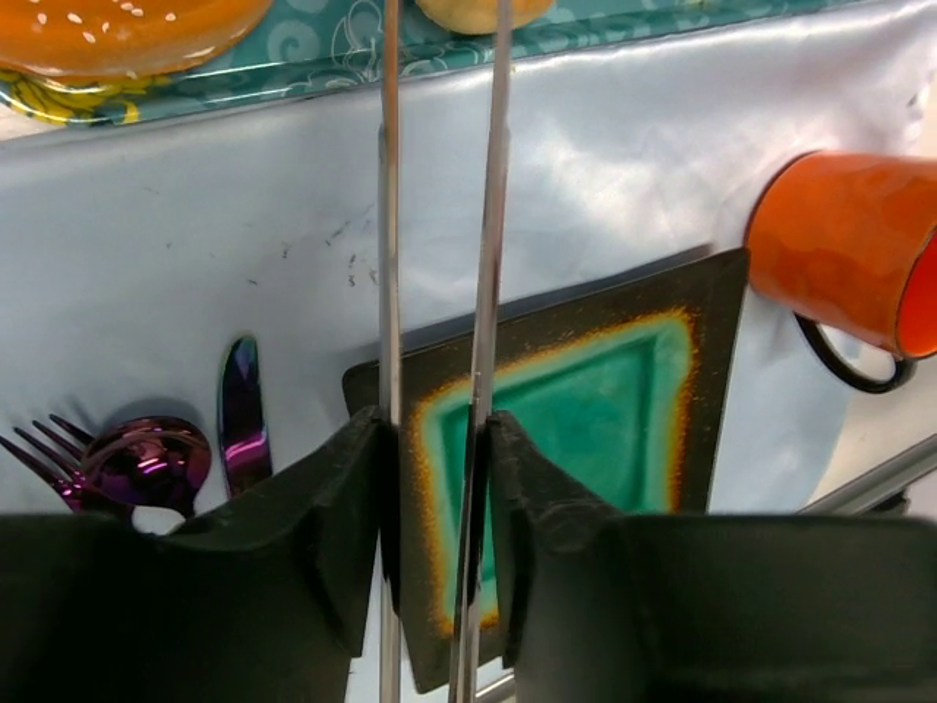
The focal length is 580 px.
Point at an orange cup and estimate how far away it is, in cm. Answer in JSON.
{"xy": [841, 242], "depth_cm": 26.0}
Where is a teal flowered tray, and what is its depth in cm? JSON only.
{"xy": [314, 47], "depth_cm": 17.8}
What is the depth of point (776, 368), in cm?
37.1
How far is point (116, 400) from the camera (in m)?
0.20
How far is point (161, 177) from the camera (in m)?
0.17
